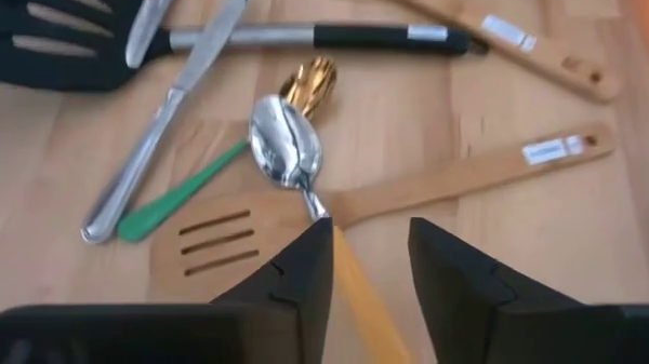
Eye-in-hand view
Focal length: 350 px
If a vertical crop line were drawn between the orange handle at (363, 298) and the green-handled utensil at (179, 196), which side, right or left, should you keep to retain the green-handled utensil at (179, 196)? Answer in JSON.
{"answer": "left"}
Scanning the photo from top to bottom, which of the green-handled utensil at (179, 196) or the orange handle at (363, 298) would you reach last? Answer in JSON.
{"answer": "the orange handle"}
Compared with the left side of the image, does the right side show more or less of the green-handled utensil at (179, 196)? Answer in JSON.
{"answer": "less"}
